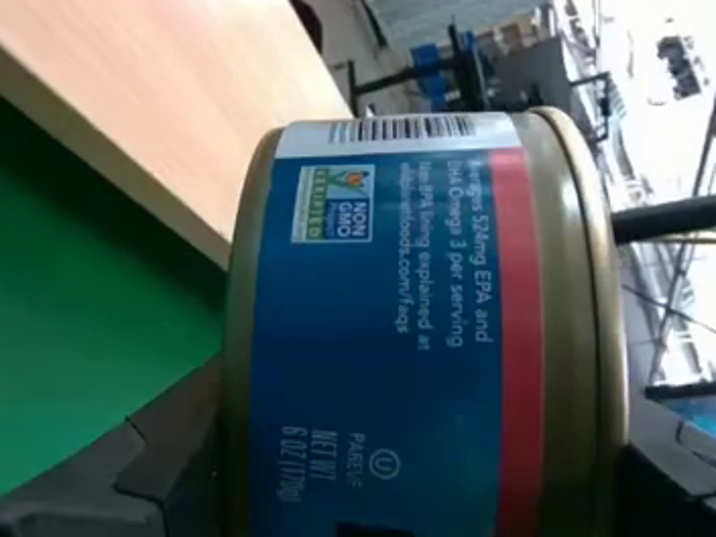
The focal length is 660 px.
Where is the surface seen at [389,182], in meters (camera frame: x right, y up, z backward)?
(0.004, 0.011, -0.081)

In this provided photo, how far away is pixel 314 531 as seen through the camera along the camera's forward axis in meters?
0.073

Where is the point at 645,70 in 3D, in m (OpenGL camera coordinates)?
(1.819, 1.260, -4.226)

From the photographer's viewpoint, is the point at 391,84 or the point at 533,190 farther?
the point at 391,84

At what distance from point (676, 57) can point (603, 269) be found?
449.9cm

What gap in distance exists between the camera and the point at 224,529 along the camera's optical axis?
0.079 meters

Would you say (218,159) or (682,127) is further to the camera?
(682,127)

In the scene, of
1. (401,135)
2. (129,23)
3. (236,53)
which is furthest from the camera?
(236,53)

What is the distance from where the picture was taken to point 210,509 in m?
0.073

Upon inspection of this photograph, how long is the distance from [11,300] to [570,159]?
163 mm

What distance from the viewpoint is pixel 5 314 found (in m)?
0.180

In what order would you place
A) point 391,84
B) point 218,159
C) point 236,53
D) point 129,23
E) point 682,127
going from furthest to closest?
point 391,84 > point 682,127 > point 236,53 > point 218,159 > point 129,23

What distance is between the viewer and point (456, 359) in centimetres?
7.2

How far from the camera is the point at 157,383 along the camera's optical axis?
0.245 metres

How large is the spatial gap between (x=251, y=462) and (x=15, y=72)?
11.4 centimetres

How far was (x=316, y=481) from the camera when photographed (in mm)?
72

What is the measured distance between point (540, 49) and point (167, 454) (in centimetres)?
440.0

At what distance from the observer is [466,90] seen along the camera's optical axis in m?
4.266

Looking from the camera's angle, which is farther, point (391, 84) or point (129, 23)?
point (391, 84)

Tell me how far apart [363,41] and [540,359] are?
544.4 centimetres

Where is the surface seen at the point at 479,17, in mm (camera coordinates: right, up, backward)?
(1001, 2097, -5488)

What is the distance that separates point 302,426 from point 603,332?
0.112ft

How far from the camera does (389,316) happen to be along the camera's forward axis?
0.073 metres
